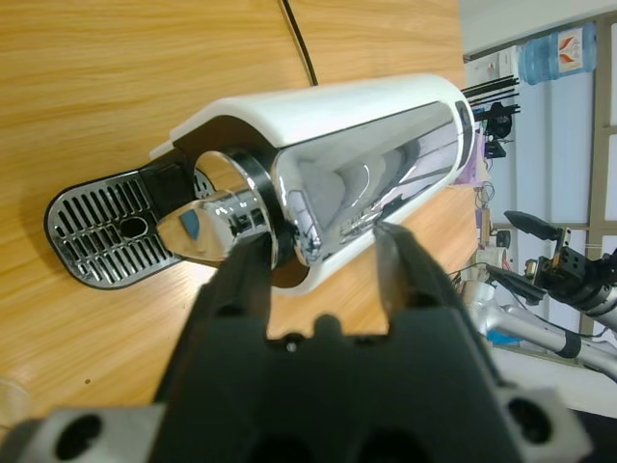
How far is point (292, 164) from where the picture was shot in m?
0.112

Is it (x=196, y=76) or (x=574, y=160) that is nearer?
(x=196, y=76)

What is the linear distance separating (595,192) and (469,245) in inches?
53.02

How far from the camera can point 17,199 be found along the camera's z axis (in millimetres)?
200

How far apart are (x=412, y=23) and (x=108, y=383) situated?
2.459ft

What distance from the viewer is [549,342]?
1.701ft

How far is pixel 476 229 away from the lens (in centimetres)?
91.6

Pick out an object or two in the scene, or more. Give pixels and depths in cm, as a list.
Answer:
- drip grate (107, 236): 22.1 cm

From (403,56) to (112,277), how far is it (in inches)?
24.00

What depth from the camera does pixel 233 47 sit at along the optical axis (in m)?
0.307

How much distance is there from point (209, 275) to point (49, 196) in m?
0.146

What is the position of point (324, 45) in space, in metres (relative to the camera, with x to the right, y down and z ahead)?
(0.013, -0.287, 0.401)

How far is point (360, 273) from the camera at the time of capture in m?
0.506

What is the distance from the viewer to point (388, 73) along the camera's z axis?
0.516 metres

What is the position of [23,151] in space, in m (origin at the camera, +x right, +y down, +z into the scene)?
(-0.210, -0.071, 0.200)

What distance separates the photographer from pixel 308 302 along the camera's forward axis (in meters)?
0.420

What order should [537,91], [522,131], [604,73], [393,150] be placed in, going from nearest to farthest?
[393,150]
[604,73]
[537,91]
[522,131]

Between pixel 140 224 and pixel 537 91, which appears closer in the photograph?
pixel 140 224
